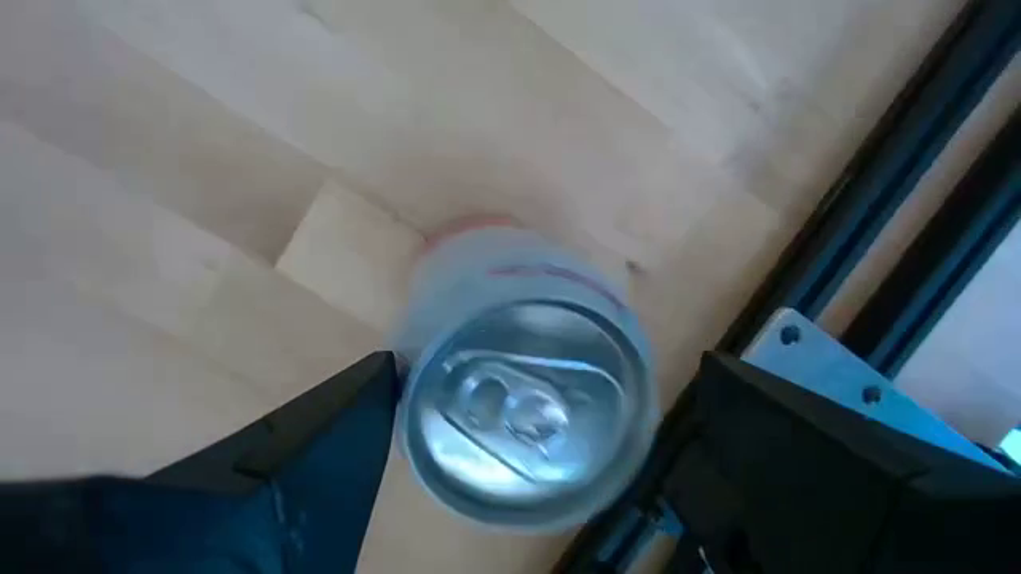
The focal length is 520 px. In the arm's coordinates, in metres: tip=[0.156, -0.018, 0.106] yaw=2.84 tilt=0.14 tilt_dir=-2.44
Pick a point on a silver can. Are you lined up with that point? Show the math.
Silver can: at (527, 423)
Spot straight below the gripper: (556, 368)
Error right in the picture: about -0.007 m
Error up in the picture: about -0.012 m
Picture right, in the arm's axes = (cos(yaw), sin(yaw)) = (cos(2.84), sin(2.84)) = (-0.955, 0.297)
Picture up, in the arm's axes = (-sin(yaw), cos(yaw)) = (-0.297, -0.955)
Move = error right * picture right + error up * picture up = -0.007 * (-0.955, 0.297) + (-0.012) * (-0.297, -0.955) = (0.010, 0.009) m
Goal = tip + move = (0.156, -0.018) + (0.010, 0.009) = (0.166, -0.009) m
Distance to move = sqrt(0.010^2 + 0.009^2) = 0.013 m
Lined up (within 0.02 m)? 0.013 < 0.02, so yes
